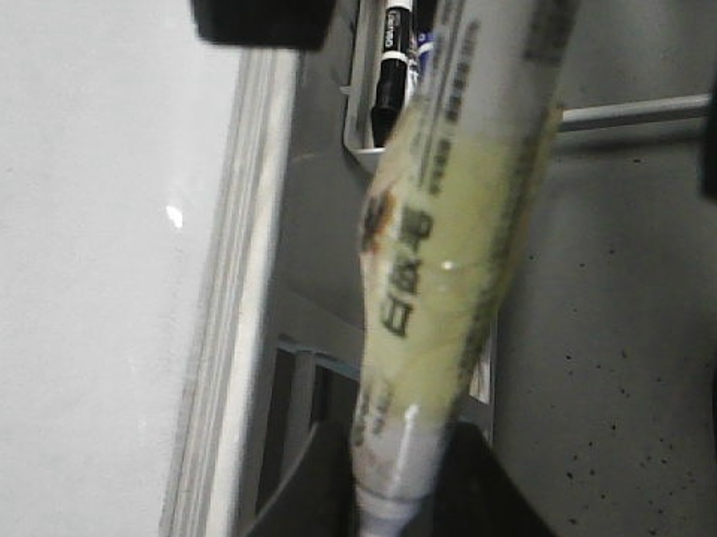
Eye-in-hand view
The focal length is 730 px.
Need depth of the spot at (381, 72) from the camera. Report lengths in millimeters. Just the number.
407
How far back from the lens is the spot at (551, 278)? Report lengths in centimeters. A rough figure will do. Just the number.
109
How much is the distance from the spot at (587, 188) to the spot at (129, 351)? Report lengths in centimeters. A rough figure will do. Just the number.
100
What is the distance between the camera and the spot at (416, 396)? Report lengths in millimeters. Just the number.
92
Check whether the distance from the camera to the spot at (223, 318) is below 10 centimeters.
no
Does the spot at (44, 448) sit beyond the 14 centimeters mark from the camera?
yes
